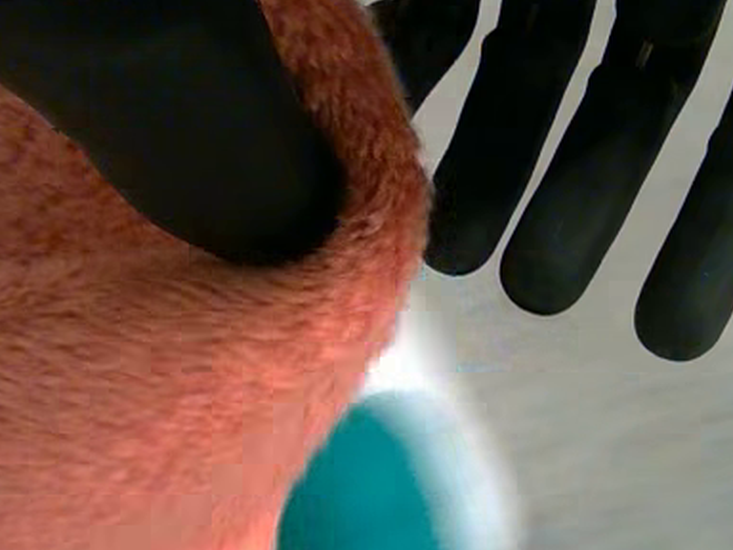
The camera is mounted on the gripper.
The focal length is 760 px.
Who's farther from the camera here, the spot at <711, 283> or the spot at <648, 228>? the spot at <648, 228>
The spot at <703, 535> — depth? 0.586m
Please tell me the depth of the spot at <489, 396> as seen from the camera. 0.624m
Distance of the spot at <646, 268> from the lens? 0.554m
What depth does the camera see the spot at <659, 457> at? 0.584m
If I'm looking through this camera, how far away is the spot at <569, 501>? 0.620m
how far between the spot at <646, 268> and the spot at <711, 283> 0.467m
